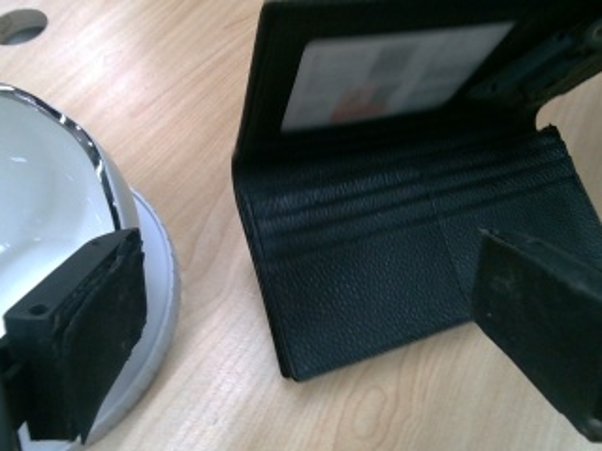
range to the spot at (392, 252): 20.0 cm.
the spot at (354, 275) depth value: 19.4 cm.
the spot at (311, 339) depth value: 18.4 cm.
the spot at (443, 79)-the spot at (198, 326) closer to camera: The spot at (443, 79).
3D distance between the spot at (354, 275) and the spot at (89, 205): 13.8 cm.
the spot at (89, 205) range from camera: 20.1 cm.
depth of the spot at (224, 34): 32.8 cm.
